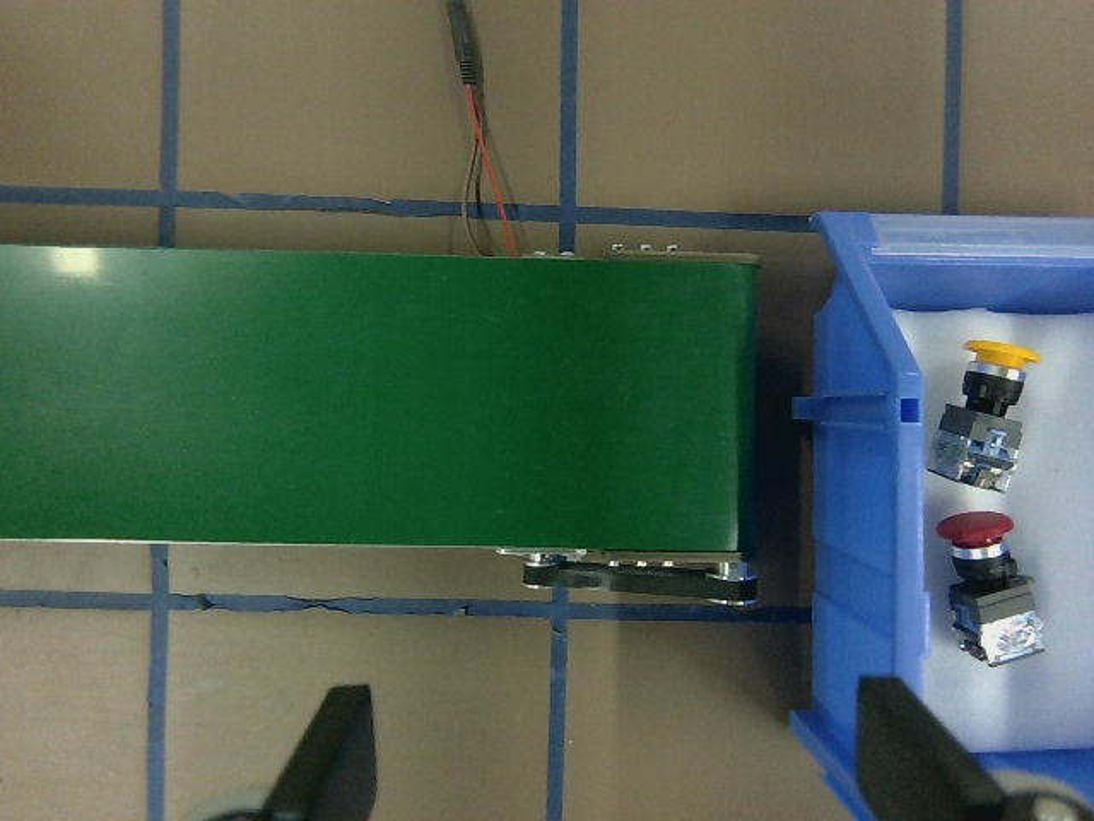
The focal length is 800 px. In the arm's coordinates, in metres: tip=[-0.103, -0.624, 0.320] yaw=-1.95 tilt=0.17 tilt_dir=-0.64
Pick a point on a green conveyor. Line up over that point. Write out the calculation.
Green conveyor: at (376, 394)
Spot straight below the gripper: (555, 551)
Gap right in the image: about -0.089 m
Gap up in the image: about 0.083 m
Image right, in the arm's axes = (cos(yaw), sin(yaw)) = (cos(-1.95), sin(-1.95)) = (-0.370, -0.929)
Image up, in the arm's axes = (-sin(yaw), cos(yaw)) = (0.929, -0.370)
Move = gap right * image right + gap up * image up = -0.089 * (-0.370, -0.929) + 0.083 * (0.929, -0.370) = (0.110, 0.052) m
New position = tip + move = (-0.103, -0.624) + (0.110, 0.052) = (0.007, -0.572) m
Length of the move = sqrt(0.110^2 + 0.052^2) = 0.122 m
Lined up before the move (within 0.02 m)? 0.122 >= 0.02, so no
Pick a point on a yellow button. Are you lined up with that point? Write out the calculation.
Yellow button: at (997, 407)
Spot straight below the gripper: (555, 551)
Gap right in the image: about 0.241 m
Gap up in the image: about 0.068 m
Image right, in the arm's axes = (cos(yaw), sin(yaw)) = (cos(-1.95), sin(-1.95)) = (-0.370, -0.929)
Image up, in the arm's axes = (-sin(yaw), cos(yaw)) = (0.929, -0.370)
Move = gap right * image right + gap up * image up = 0.241 * (-0.370, -0.929) + 0.068 * (0.929, -0.370) = (-0.026, -0.249) m
New position = tip + move = (-0.103, -0.624) + (-0.026, -0.249) = (-0.129, -0.873) m
Length of the move = sqrt((-0.026)^2 + (-0.249)^2) = 0.250 m
Lined up (within 0.02 m)? 0.250 >= 0.02, so no
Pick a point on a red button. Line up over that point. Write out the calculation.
Red button: at (990, 580)
Spot straight below the gripper: (555, 551)
Gap right in the image: about 0.240 m
Gap up in the image: about -0.026 m
Image right, in the arm's axes = (cos(yaw), sin(yaw)) = (cos(-1.95), sin(-1.95)) = (-0.370, -0.929)
Image up, in the arm's axes = (-sin(yaw), cos(yaw)) = (0.929, -0.370)
Move = gap right * image right + gap up * image up = 0.240 * (-0.370, -0.929) + (-0.026) * (0.929, -0.370) = (-0.113, -0.213) m
New position = tip + move = (-0.103, -0.624) + (-0.113, -0.213) = (-0.216, -0.837) m
Length of the move = sqrt((-0.113)^2 + (-0.213)^2) = 0.241 m
Lined up before the move (within 0.02 m)? 0.241 >= 0.02, so no
